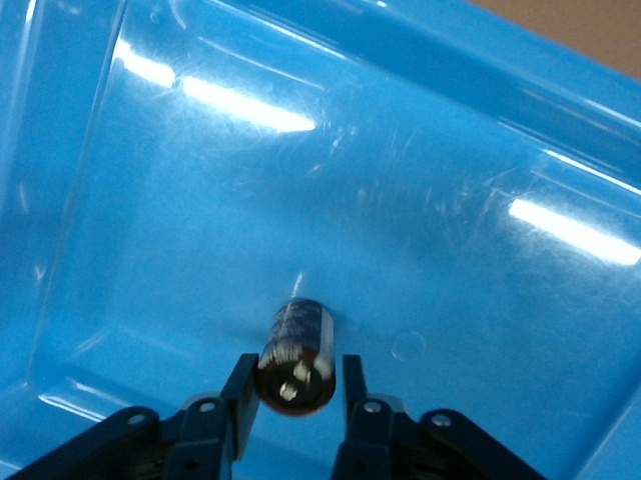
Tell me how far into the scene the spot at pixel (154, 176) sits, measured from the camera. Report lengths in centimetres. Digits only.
17.3
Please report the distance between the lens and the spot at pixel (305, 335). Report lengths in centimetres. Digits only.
15.4
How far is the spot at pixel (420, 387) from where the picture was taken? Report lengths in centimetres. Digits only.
19.5
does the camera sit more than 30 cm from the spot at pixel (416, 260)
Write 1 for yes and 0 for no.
0
